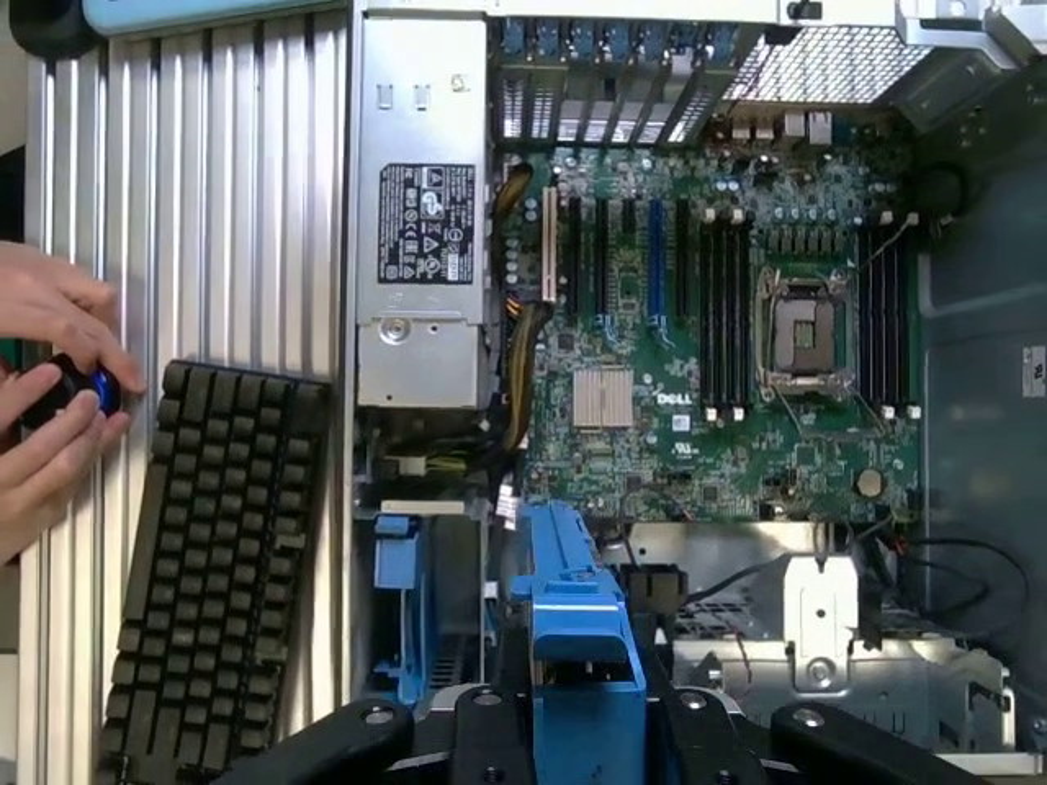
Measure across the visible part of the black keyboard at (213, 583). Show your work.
Physical span ≈ 12.3 cm
Edge pixels: (131, 570), (298, 597)
Apparent span = √((298 − 131)² + (597 − 570)²) = 169 px
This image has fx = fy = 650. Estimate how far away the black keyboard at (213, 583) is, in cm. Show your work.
Distance = focal length × physical span ÷ apparent span = 650 × 12.3 ÷ 169 = 47.3 cm
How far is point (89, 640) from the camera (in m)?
0.50
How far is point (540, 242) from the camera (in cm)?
48.7
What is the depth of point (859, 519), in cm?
49.3
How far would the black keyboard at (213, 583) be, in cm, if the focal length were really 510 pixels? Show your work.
Distance = focal length × physical span ÷ apparent span = 510 × 12.3 ÷ 169 = 37.1 cm
